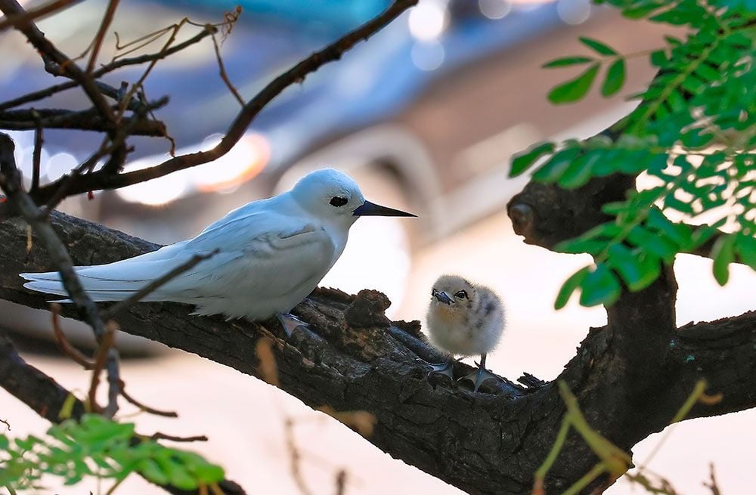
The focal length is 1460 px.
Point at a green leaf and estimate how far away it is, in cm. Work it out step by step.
Location: (652, 242)
Edges: (630, 231), (675, 254)
Span in pixels = sqrt((675 - 630)^2 + (254 - 231)^2) = 51 px
Real span ≈ 3.4 cm
Distance = focal length * real span / span in pixels = 1460 * 3.4 / 51 = 97.3 cm
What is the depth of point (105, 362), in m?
0.93
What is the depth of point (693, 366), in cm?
126.8
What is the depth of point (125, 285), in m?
1.44
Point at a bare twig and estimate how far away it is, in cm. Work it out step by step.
Location: (156, 285)
Edges: (102, 317), (218, 250)
Span in pixels = sqrt((218 - 102)^2 + (317 - 250)^2) = 134 px
Real span ≈ 8.6 cm
Distance = focal length * real span / span in pixels = 1460 * 8.6 / 134 = 93.7 cm
